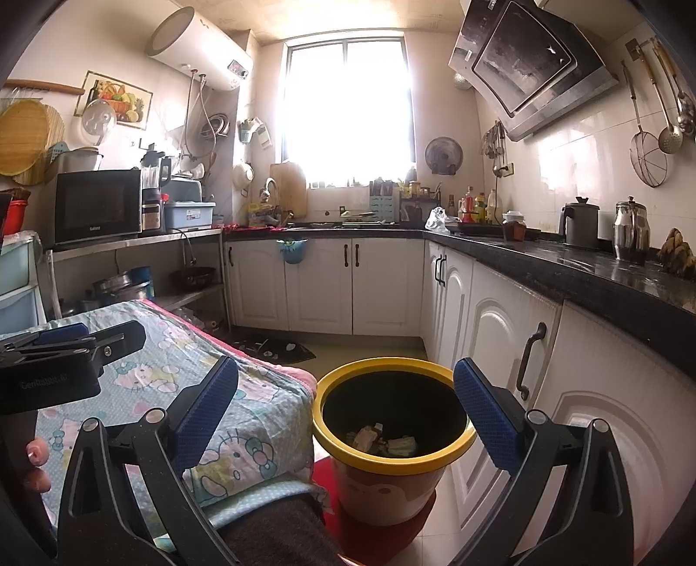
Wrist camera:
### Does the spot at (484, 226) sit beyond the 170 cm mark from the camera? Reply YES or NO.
NO

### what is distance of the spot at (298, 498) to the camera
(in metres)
0.22 m.

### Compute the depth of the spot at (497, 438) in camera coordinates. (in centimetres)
Close to 7 cm.

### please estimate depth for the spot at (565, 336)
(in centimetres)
Roughly 24 cm.

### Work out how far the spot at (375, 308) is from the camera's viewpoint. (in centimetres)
About 158 cm.

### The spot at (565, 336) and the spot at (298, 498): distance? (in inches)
Straight line: 14 in.

